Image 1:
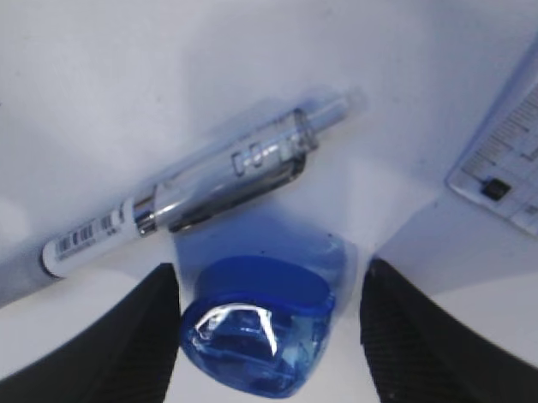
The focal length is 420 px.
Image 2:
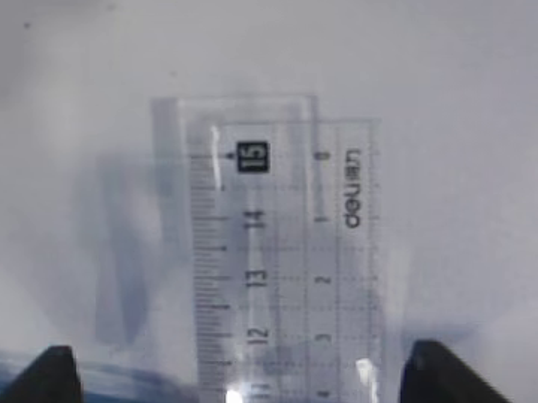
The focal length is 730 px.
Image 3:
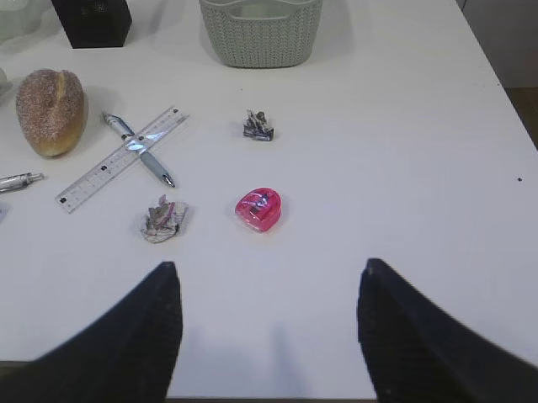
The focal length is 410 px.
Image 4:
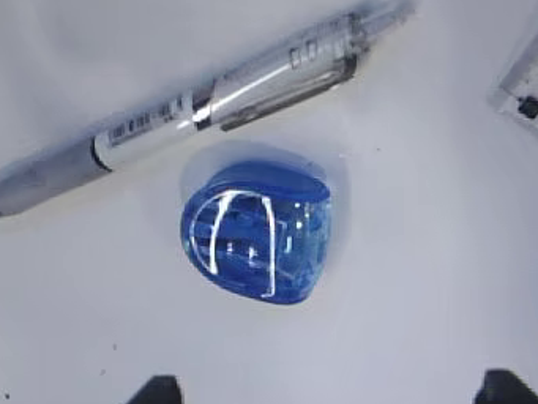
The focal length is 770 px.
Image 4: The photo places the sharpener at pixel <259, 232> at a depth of 8 inches.
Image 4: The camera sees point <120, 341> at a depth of 10 inches.
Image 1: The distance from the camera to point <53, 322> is 6 inches.
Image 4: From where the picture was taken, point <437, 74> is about 8 inches away.
